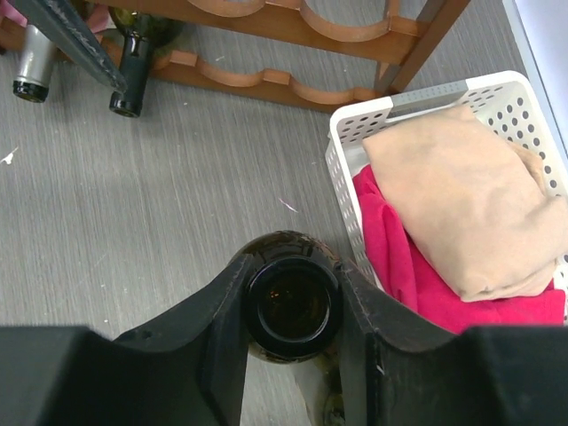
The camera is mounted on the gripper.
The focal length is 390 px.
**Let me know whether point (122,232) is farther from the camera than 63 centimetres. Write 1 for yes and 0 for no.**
0

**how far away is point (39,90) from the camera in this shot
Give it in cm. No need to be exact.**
approximately 38 centimetres

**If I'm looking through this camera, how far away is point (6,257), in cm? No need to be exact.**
approximately 39 centimetres

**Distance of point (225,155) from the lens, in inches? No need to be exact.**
approximately 17 inches

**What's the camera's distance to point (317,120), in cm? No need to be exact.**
approximately 43 centimetres

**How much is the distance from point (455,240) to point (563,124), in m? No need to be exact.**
approximately 0.29 metres

